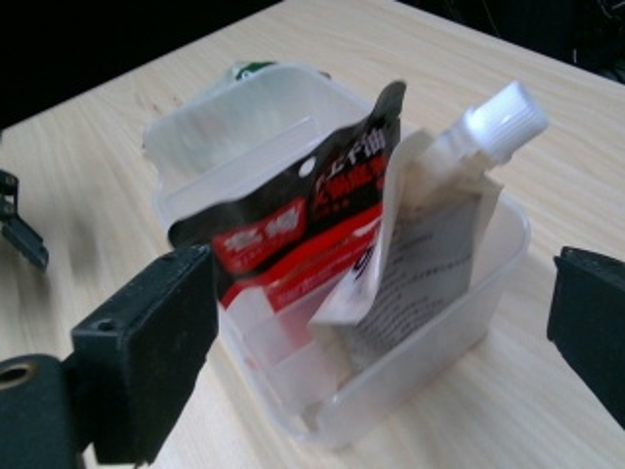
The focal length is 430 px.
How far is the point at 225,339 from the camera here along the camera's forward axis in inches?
11.26

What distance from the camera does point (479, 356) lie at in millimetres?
242

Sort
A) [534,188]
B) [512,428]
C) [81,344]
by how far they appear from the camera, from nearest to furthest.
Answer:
1. [81,344]
2. [512,428]
3. [534,188]

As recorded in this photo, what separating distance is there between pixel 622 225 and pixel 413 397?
0.619 ft

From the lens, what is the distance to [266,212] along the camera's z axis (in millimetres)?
170

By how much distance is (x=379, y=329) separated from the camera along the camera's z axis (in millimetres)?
192

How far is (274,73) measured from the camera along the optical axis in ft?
1.05

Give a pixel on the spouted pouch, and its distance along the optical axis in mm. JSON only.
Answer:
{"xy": [436, 243], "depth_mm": 169}

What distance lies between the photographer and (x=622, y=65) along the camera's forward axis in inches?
54.40

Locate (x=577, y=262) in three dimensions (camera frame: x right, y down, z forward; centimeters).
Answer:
(5.4, 0.6, 8.3)

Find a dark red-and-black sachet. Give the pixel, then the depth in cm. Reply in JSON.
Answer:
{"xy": [305, 210], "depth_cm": 18.7}

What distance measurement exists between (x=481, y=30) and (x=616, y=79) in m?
0.48

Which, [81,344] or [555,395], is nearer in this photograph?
[81,344]

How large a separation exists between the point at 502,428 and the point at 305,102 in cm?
25.1

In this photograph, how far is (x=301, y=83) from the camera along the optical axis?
31.4 centimetres

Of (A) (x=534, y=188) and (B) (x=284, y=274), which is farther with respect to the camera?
(A) (x=534, y=188)

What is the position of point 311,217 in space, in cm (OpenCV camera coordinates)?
(0.0, -0.8, 19.6)

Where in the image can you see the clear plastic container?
(416, 376)

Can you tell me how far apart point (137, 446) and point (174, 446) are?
208 mm

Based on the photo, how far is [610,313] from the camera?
73 millimetres
